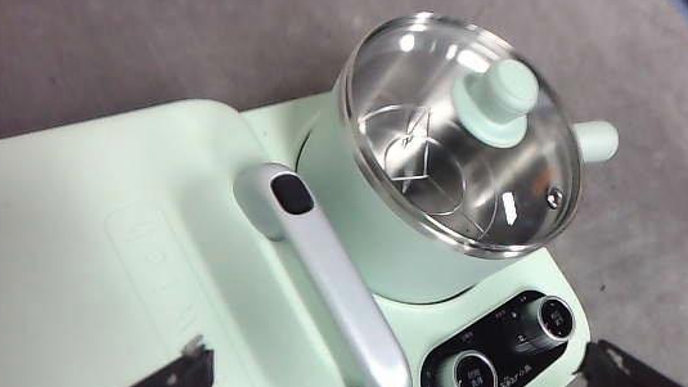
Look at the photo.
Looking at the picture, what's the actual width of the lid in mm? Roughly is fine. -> 105
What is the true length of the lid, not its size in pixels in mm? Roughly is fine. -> 153
